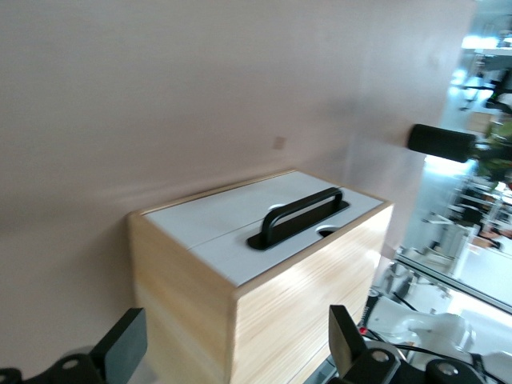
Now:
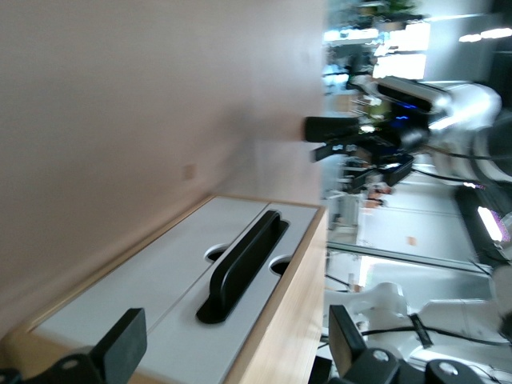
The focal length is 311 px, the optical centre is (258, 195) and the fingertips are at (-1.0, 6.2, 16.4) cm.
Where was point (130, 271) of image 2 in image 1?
[211, 202]
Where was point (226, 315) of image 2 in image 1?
[267, 247]
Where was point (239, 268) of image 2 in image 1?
[292, 222]
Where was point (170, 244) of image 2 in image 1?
[247, 193]
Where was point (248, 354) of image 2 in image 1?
[271, 274]
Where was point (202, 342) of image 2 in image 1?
[244, 256]
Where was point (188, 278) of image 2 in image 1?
[250, 218]
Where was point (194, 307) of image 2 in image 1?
[247, 235]
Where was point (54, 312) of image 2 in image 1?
[158, 210]
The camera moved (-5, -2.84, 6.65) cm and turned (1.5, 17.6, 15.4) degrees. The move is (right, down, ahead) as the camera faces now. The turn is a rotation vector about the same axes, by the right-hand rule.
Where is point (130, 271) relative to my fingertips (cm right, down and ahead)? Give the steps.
Same point in image 1: (211, 202)
Lens distortion: small
Without the rotation = (211, 202) rotated by (-1.5, -17.6, -15.4) degrees = (111, 238)
Parallax in y = 238 − 271 = -33 px
Pixels from centre = 238 − 195 = 43 px
Depth = (focal length × move down − pixels from centre × move ahead) / parallax = (311 × (-2.84) − 43 × 6.65) / (-33) = (-883.24 − 285.95) / (-33) = -1169.19 / (-33) = 35.4 cm
Right of the camera ≈ -14.8 cm
Down from the camera ≈ 8.7 cm
From the fingertips = (right, down, depth) − fingertips = (-14.8, 8.7, 35.4) − (-1.0, 6.2, 16.4) = (-13.8, 2.5, 19.0) cm
Between the fingers? no
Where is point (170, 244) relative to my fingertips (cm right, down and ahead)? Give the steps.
Same point in image 1: (247, 193)
Lens distortion: small
Without the rotation = (247, 193) rotated by (-1.5, -17.6, -15.4) degrees = (149, 218)
Parallax in y = 218 − 244 = -26 px
Pixels from centre = 218 − 195 = 23 px
Depth = (focal length × move down − pixels from centre × move ahead) / parallax = (311 × (-2.84) − 23 × 6.65) / (-26) = (-883.24 − 152.95) / (-26) = -1036.19 / (-26) = 39.9 cm
Right of the camera = (x − centre x) × depth / focal length = (170 − 258) × 39.9 / 311 = -11.3 cm
Down from the camera = (y − centre y) × depth / focal length = (244 − 195) × 39.9 / 311 = 6.3 cm
From the fingertips = (right, down, depth) − fingertips = (-11.3, 6.3, 39.9) − (-1.0, 6.2, 16.4) = (-10.3, 0.1, 23.5) cm
Between the fingers? no
